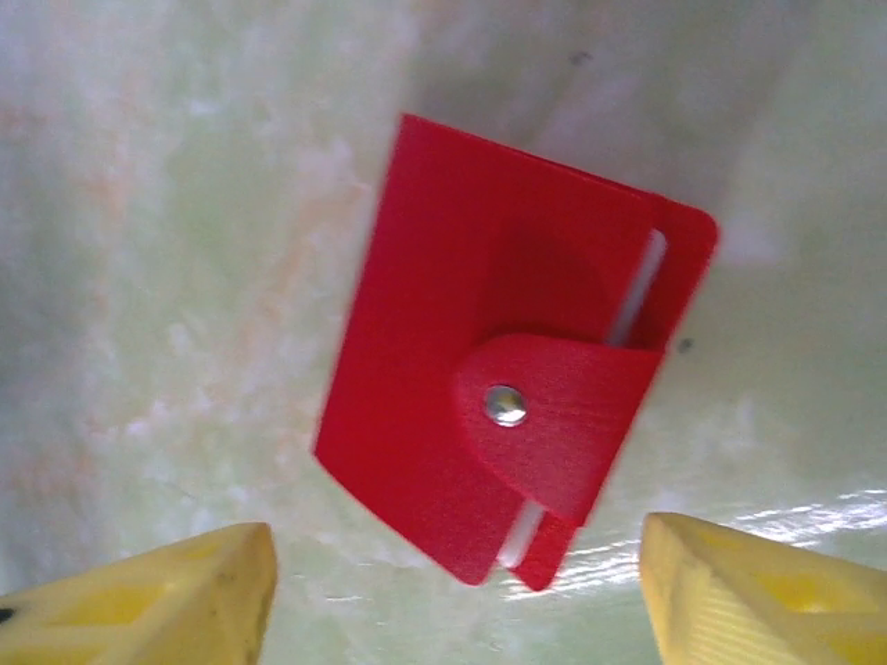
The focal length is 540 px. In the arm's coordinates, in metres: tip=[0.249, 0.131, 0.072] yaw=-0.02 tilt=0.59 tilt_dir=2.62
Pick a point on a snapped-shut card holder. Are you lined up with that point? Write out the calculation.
Snapped-shut card holder: pixel (458, 417)
Spot straight below the gripper: (541, 463)
Error right in the image ~ -0.022 m
Error up in the image ~ 0.009 m
Image right, in the arm's axes = (cos(yaw), sin(yaw)) = (cos(-0.02), sin(-0.02)) = (1.000, -0.020)
Image up, in the arm's axes = (-sin(yaw), cos(yaw)) = (0.020, 1.000)
Move = error right * image right + error up * image up = -0.022 * (1.000, -0.020) + 0.009 * (0.020, 1.000) = (-0.022, 0.009) m
Target = tip + move = (0.249, 0.131) + (-0.022, 0.009) = (0.227, 0.140) m
Length of the move = sqrt((-0.022)**2 + 0.009**2) = 0.024 m
Lined up (within 0.02 m)? 0.024 >= 0.02, so no
